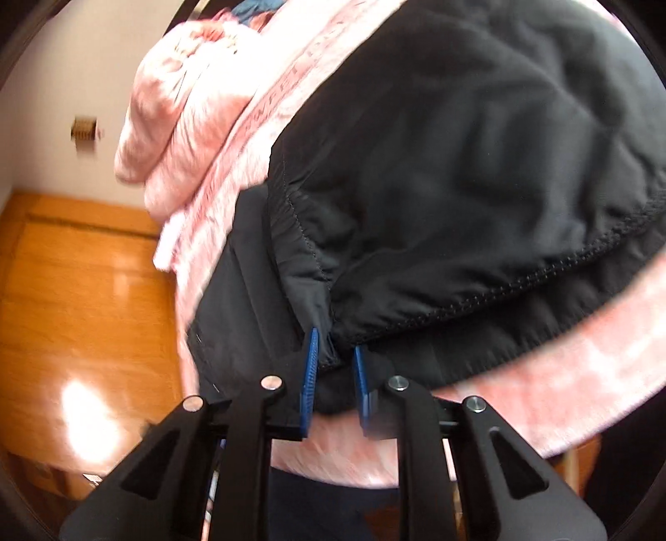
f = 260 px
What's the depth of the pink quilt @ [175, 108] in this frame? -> The camera is 47.2 centimetres from the pink quilt @ [175, 108].
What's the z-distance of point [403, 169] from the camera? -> Around 11.0 centimetres.
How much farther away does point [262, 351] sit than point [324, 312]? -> It's 10.2 centimetres farther away.
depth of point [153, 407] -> Roughly 125.4 centimetres.
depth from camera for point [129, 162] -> Maybe 58.7 centimetres.
